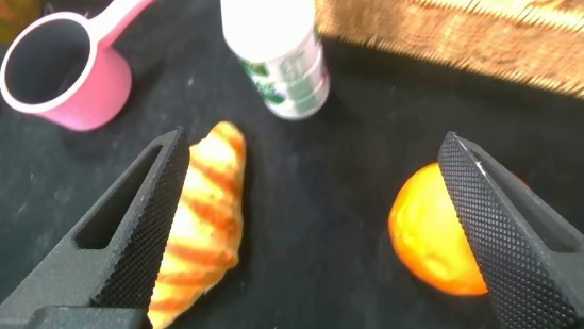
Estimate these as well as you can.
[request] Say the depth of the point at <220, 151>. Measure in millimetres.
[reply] 248 millimetres
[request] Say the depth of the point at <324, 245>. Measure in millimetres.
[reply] 241 millimetres
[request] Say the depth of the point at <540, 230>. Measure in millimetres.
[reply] 86 millimetres
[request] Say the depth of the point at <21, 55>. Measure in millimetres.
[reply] 287 millimetres
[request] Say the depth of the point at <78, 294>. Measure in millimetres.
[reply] 68 millimetres
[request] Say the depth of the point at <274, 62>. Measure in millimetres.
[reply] 189 millimetres
